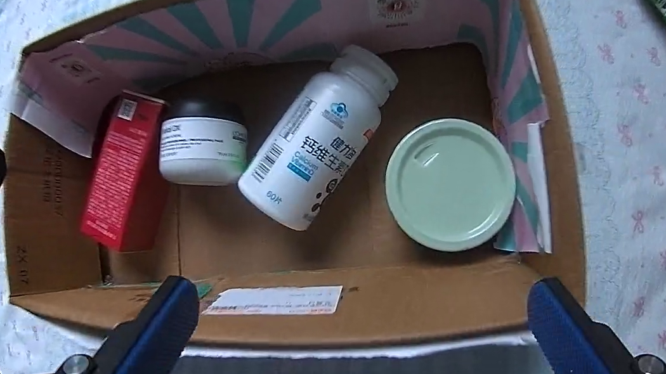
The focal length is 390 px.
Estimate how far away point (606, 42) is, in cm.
22.6
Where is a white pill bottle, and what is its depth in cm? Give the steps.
Pixel: (316, 142)
Edge pixels: (265, 213), (375, 55)
Span in the image = √((375 - 265)² + (213 - 55)²) = 193 px
Physical span ≈ 10.3 cm
Depth = focal length · physical span / span in the image = 390 · 10.3 / 193 = 20.8 cm
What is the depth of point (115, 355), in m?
0.07
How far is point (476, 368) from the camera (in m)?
0.21
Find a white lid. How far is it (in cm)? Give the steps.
Pixel: (354, 62)
Edge pixels: (341, 53), (391, 90)
Span in the image = √((391 - 341)² + (90 - 53)²) = 62 px
Physical span ≈ 3.5 cm
Depth = focal length · physical span / span in the image = 390 · 3.5 / 62 = 22.0 cm
